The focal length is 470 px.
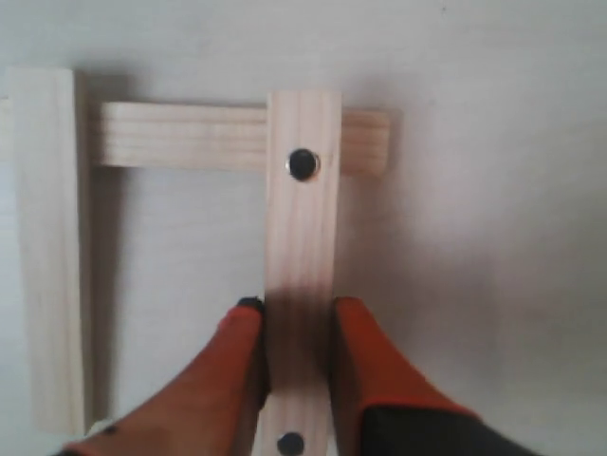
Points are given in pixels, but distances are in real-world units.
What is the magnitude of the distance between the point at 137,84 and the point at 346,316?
0.092 m

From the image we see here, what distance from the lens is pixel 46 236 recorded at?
131 mm

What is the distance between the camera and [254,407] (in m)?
0.070

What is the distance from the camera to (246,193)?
14.3cm

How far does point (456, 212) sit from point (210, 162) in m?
0.075

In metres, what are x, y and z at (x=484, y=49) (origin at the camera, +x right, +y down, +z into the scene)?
(0.052, -0.046, 0.135)

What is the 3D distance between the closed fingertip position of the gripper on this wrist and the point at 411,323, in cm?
4.4

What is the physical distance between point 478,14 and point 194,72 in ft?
0.272

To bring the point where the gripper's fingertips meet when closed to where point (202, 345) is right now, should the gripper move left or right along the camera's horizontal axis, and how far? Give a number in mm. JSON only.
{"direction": "left", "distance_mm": 31}

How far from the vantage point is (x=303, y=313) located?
0.355ft

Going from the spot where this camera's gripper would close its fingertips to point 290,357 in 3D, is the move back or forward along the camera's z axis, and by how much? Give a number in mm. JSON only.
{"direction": "back", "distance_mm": 34}

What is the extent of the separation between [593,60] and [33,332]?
17.9 cm

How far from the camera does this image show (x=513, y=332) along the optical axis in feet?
0.480

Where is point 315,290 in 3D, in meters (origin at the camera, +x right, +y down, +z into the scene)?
(0.003, 0.019, 0.108)

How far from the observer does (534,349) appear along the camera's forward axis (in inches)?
5.78

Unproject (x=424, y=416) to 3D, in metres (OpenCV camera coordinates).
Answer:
(0.016, 0.028, 0.063)

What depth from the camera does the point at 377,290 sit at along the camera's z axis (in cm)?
14.6

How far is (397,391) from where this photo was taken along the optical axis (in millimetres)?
71

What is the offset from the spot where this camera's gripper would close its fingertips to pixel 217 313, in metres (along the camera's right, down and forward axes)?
(-0.026, 0.001, 0.028)

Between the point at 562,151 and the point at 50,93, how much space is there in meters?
0.144

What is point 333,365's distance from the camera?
0.084 metres

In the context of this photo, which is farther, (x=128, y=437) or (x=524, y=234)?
(x=524, y=234)

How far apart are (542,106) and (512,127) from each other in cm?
1.0

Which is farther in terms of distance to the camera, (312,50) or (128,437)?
(312,50)

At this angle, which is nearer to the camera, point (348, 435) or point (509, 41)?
point (348, 435)
